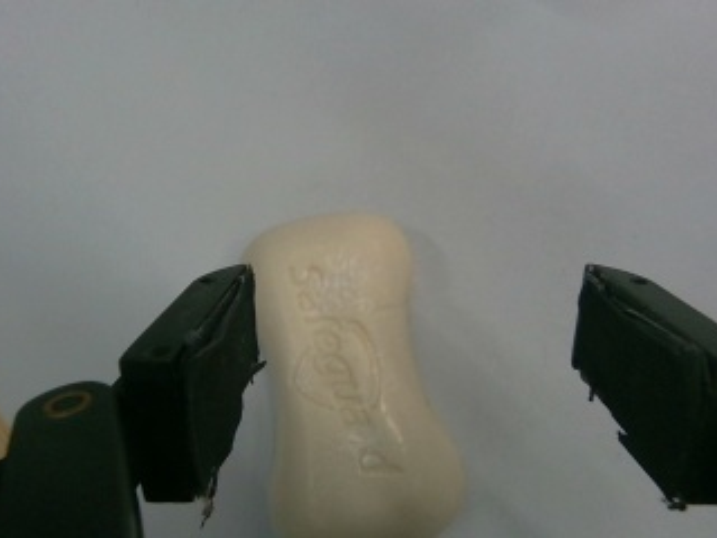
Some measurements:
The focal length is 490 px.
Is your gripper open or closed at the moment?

My gripper is open.

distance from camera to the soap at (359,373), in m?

0.128 meters

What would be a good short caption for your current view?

Cream Safeguard soap bar near open gripper

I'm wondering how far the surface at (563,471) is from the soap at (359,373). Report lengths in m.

0.074 meters

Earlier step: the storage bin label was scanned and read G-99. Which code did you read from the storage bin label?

G-99

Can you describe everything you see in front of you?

I see a cream-coloured bar of soap with 'Safeguard' pressed into its surface, lying on a plain pale grey surface. My two dark gripper fingers are spread apart, with the left one close to the soap and some ragged bits along their edges. A small part of something tan also shows at the far left edge.

